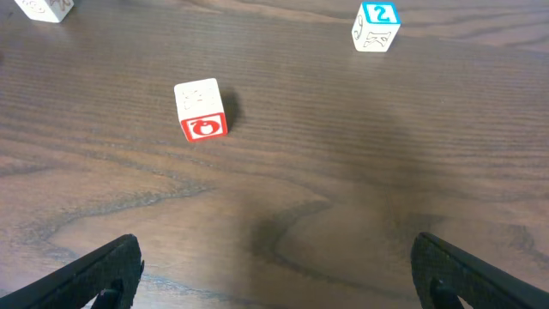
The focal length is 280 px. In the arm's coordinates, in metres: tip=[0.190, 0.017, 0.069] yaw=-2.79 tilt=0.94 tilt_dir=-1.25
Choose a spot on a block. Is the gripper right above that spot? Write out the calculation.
Block: pixel (376, 26)
Where the gripper would land: (266, 278)
Offset right in the picture ~ 0.088 m
Offset up in the picture ~ 0.191 m
Picture right, in the arm's axes = (cos(yaw), sin(yaw)) = (cos(-2.79), sin(-2.79)) = (-0.939, -0.344)
Picture up, in the arm's axes = (-sin(yaw), cos(yaw)) = (0.344, -0.939)
Move = offset right * picture right + offset up * picture up = 0.088 * (-0.939, -0.344) + 0.191 * (0.344, -0.939) = (-0.017, -0.210) m
Goal = tip + move = (0.190, 0.017) + (-0.017, -0.210) = (0.173, -0.193) m
Length of the move = sqrt((-0.017)**2 + (-0.210)**2) = 0.211 m
Lined up (within 0.02 m)? 0.211 >= 0.02, so no
